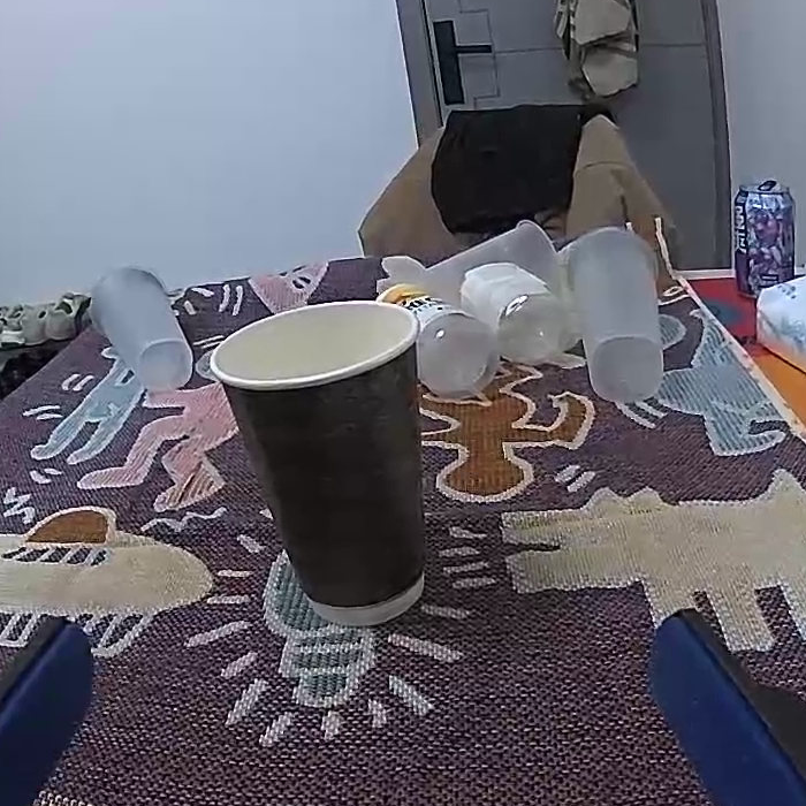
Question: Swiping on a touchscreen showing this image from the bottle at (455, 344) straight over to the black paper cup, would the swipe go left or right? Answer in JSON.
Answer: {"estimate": "left"}

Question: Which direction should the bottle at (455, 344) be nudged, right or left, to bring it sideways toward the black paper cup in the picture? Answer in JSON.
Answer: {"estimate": "left"}

